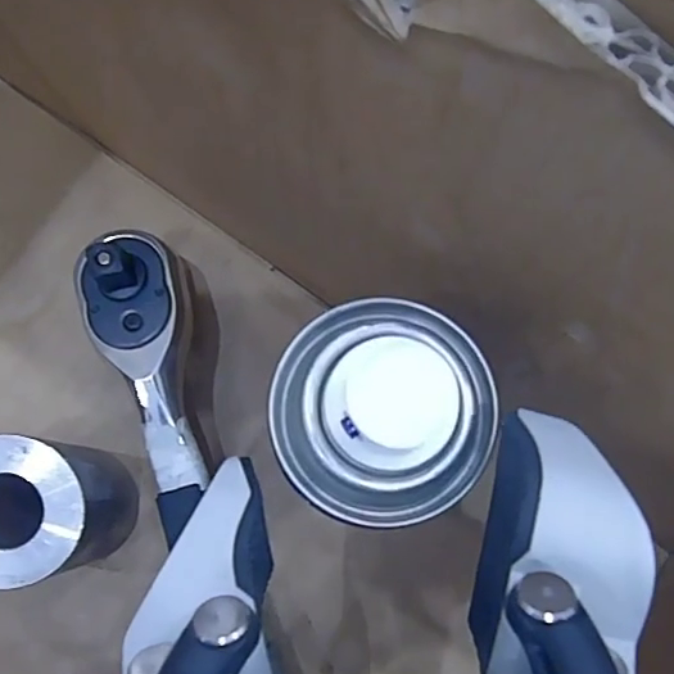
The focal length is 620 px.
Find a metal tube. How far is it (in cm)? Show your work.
Location: (8, 512)
Edge pixels: (4, 434), (55, 574)
Apparent size = √((55 - 4)² + (574 - 434)²) = 149 px
Physical size ≈ 3.8 cm
Distance = focal length · physical size / apparent size = 620 · 3.8 / 149 = 15.8 cm
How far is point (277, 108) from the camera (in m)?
0.115
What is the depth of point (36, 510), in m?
0.158
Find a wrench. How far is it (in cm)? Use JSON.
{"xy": [123, 299], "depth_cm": 18.1}
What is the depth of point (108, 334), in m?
0.180
